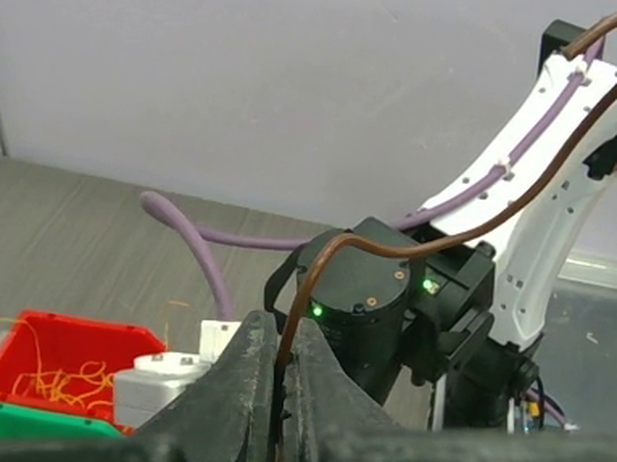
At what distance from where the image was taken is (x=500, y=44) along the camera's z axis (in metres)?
0.84

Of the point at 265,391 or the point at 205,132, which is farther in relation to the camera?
the point at 205,132

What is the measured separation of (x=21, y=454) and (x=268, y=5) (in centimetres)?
88.9

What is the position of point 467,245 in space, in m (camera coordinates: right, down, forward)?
(0.097, 0.009, 0.430)

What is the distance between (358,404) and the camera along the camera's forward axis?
0.09 metres

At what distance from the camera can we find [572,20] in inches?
31.82

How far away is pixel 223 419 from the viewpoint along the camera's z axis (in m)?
0.09

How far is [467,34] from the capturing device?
84.2 cm

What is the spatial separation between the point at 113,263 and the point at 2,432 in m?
0.31

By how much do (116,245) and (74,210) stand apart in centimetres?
10.4

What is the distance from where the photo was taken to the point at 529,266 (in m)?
0.62

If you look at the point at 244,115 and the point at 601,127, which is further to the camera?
the point at 244,115

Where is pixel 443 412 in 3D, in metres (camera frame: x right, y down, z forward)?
(0.151, 0.204, 0.780)

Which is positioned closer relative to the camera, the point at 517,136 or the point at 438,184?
the point at 517,136

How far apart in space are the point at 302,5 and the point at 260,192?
29.8cm

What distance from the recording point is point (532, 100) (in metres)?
0.48

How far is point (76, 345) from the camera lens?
0.76 metres

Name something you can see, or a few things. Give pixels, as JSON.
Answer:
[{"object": "single brown strand", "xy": [403, 251]}]
